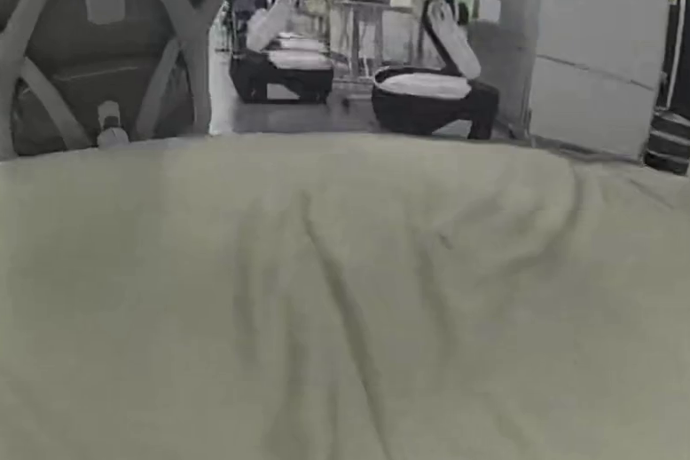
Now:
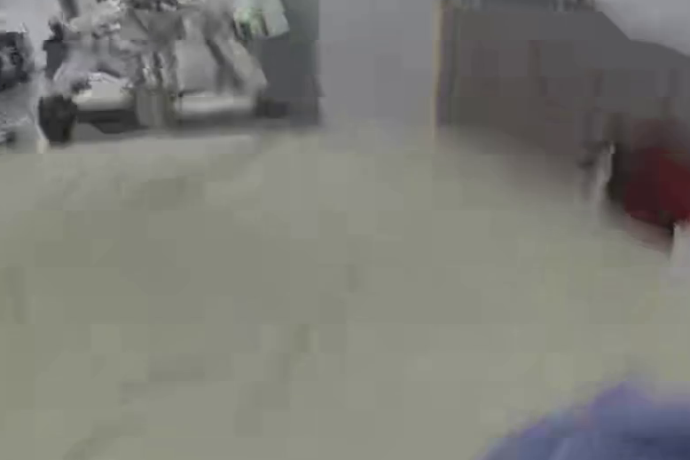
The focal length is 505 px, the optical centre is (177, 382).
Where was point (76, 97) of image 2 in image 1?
[271, 55]
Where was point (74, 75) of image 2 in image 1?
[270, 33]
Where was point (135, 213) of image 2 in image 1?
[531, 300]
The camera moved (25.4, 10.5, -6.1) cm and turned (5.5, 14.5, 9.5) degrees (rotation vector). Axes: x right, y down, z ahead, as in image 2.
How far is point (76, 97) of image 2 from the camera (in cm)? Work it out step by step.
Same point in image 1: (271, 55)
Lens distortion: too large to triangulate
Estimated depth ≈ 312.5 cm
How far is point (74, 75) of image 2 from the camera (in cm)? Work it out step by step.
Same point in image 1: (270, 33)
Lens distortion: too large to triangulate
Estimated depth ≈ 322.4 cm
